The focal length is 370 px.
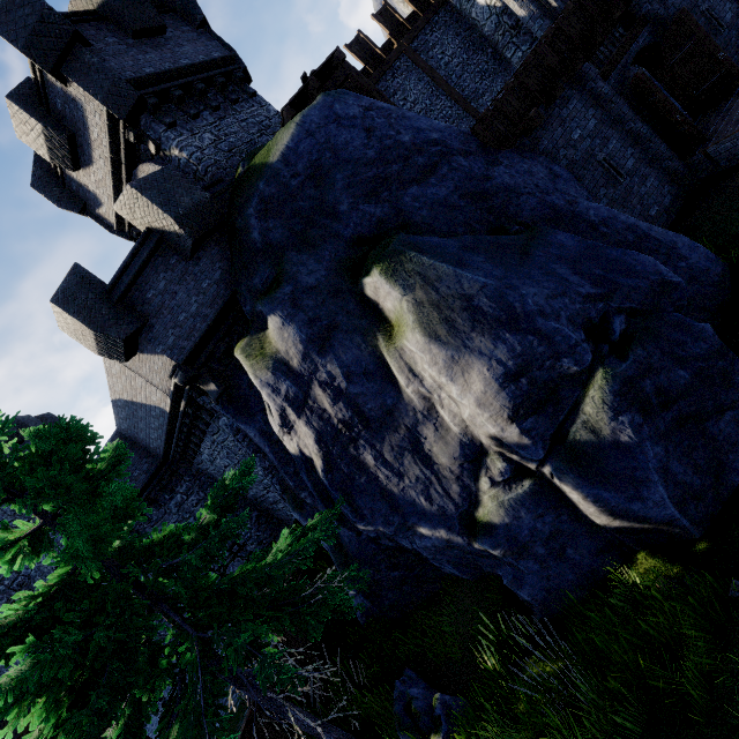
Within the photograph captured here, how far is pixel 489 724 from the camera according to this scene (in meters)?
5.30

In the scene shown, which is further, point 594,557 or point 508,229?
point 508,229

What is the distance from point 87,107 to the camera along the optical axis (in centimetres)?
1051

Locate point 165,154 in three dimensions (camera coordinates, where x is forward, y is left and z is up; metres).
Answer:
(11.12, 6.13, 6.48)

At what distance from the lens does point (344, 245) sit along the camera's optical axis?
26.9 ft

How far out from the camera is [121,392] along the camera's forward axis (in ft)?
43.8

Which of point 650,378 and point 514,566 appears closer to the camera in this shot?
point 650,378

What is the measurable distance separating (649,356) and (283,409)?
678 centimetres

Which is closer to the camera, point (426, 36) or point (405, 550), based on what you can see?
point (405, 550)

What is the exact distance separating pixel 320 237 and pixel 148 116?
7.17m

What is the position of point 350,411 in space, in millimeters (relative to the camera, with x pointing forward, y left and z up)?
(7441, 384, -849)

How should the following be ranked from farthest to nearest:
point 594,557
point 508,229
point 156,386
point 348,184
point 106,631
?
1. point 156,386
2. point 348,184
3. point 508,229
4. point 594,557
5. point 106,631

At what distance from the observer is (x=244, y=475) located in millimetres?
6699

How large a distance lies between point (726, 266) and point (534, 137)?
523cm

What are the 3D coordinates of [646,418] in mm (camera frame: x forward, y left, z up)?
(5320, -3982, -707)

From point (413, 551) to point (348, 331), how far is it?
533cm

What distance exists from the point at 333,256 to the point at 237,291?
3.13m

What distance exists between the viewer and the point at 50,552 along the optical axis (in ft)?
21.7

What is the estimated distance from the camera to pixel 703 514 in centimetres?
520

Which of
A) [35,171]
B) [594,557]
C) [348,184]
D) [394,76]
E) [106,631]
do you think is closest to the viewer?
[106,631]

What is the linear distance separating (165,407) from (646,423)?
13026 mm

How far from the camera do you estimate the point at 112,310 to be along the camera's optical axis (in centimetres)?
940

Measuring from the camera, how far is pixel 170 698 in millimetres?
6016
